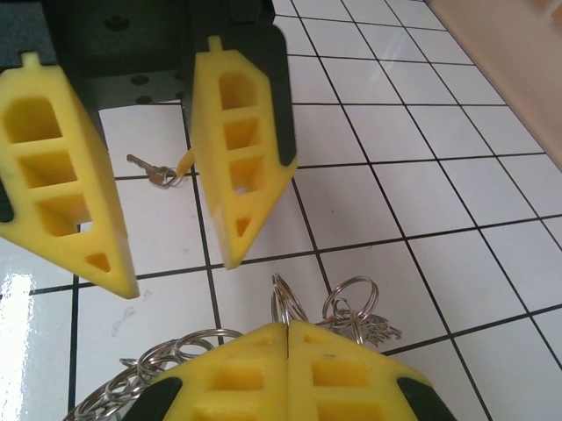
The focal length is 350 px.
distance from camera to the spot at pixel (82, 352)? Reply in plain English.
The spot at pixel (82, 352) lies at roughly 24 centimetres from the camera.
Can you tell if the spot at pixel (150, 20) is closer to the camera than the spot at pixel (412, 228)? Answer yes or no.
yes
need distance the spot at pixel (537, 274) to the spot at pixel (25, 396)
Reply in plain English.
From the spot at pixel (537, 274) to the spot at pixel (25, 396) it is 47 centimetres.
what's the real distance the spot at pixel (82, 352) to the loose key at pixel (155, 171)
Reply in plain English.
The segment joining the spot at pixel (82, 352) and the loose key at pixel (155, 171) has a length of 16 centimetres.
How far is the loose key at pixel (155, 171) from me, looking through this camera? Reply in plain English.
The loose key at pixel (155, 171) appears at a camera distance of 33 centimetres.
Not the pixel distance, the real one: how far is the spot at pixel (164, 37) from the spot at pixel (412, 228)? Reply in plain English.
The direct distance between the spot at pixel (164, 37) and the spot at pixel (412, 228) works out to 32 centimetres.
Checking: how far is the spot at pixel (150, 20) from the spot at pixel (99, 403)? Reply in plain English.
The actual distance between the spot at pixel (150, 20) and the spot at pixel (99, 403) is close to 22 centimetres.
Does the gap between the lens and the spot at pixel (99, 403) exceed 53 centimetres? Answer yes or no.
no
